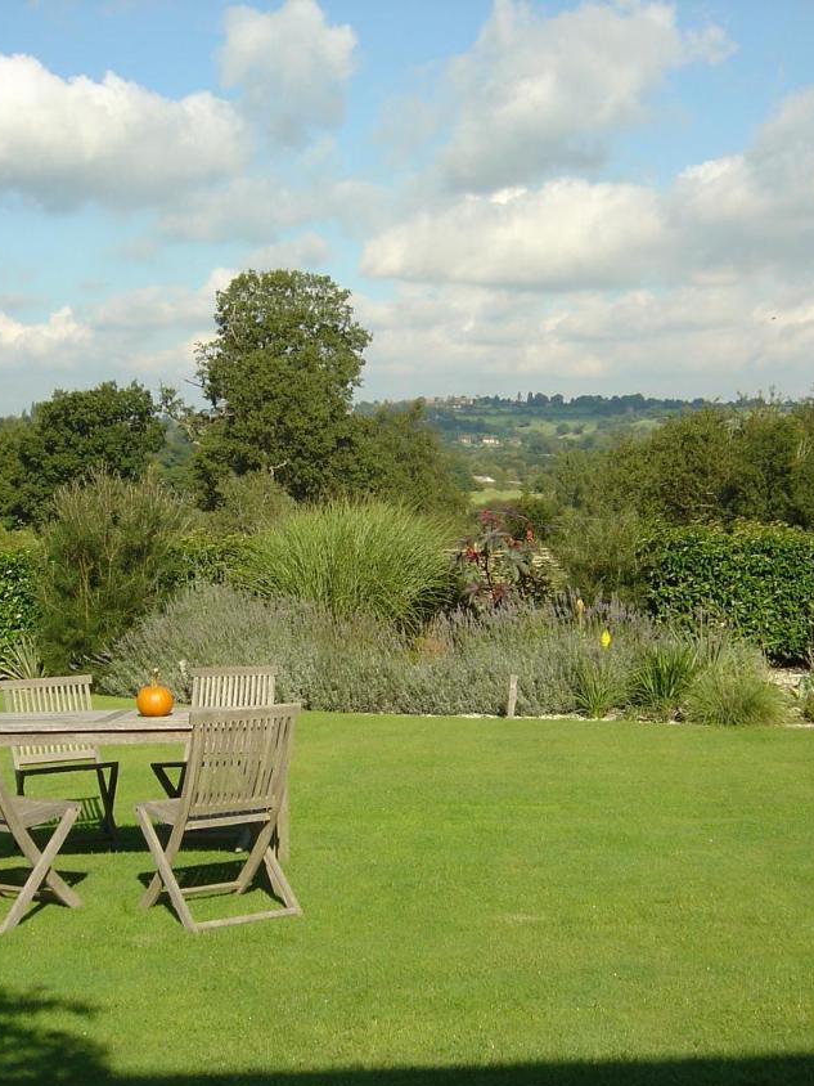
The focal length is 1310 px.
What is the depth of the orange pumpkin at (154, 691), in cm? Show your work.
Edges: (155, 671), (155, 717)
Actual span ≈ 26.9 cm
Span in the image = 717 − 671 = 46 px
Distance from the camera = focal length × actual span / span in the image = 1310 × 26.9 / 46 = 766.1 cm
